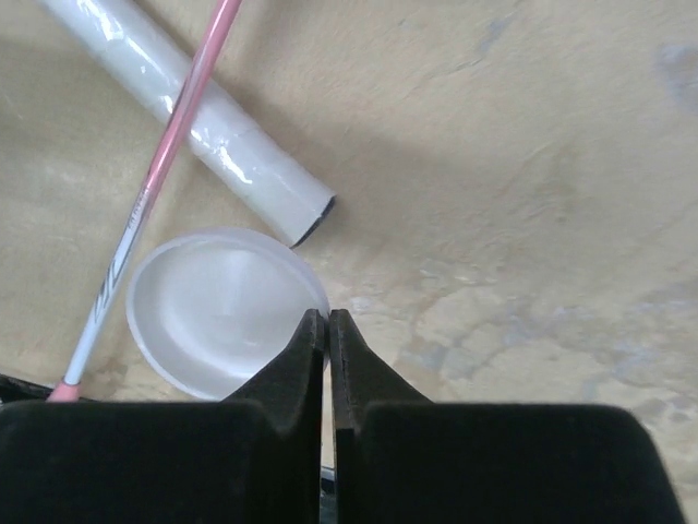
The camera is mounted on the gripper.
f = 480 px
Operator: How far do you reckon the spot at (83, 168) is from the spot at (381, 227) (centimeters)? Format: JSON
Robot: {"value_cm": 13.6}
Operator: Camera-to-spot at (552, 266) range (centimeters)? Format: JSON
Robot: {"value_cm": 22.5}
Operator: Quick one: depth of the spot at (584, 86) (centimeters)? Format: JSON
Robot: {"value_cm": 19.7}
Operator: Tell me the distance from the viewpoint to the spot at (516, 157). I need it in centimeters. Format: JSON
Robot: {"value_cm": 20.7}
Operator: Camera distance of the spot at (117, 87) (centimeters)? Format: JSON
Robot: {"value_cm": 19.4}
